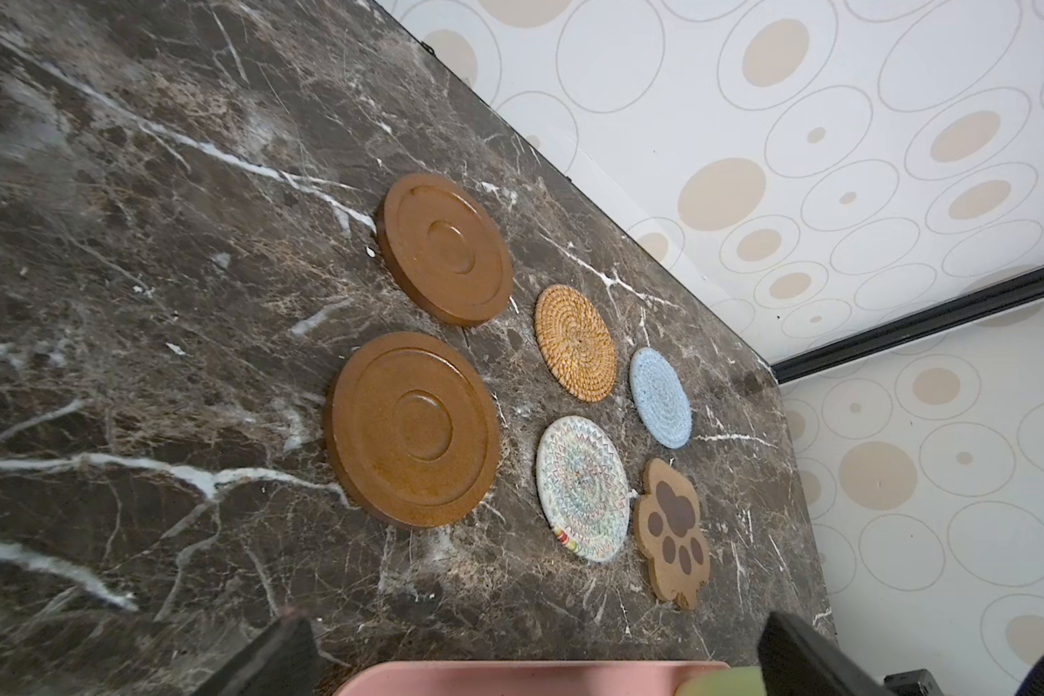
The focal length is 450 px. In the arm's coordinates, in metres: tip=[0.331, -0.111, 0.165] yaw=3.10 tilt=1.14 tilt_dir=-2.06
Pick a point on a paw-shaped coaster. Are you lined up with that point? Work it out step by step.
Paw-shaped coaster: pixel (675, 532)
Spot straight below the gripper: (281, 646)
Error right in the image ≈ 0.322 m
Error up in the image ≈ 0.086 m
Image right, in the arm's axes = (cos(yaw), sin(yaw)) = (cos(3.10), sin(3.10)) = (-0.999, 0.042)
Image up, in the arm's axes = (-sin(yaw), cos(yaw)) = (-0.042, -0.999)
Move = error right × image right + error up × image up = 0.322 × (-0.999, 0.042) + 0.086 × (-0.042, -0.999) = (-0.325, -0.072) m
New position = tip + move = (0.331, -0.111) + (-0.325, -0.072) = (0.006, -0.183) m
Distance to move = √((-0.325)² + (-0.072)²) = 0.333 m
Lined up (within 0.02 m)? 0.333 ≥ 0.02, so no
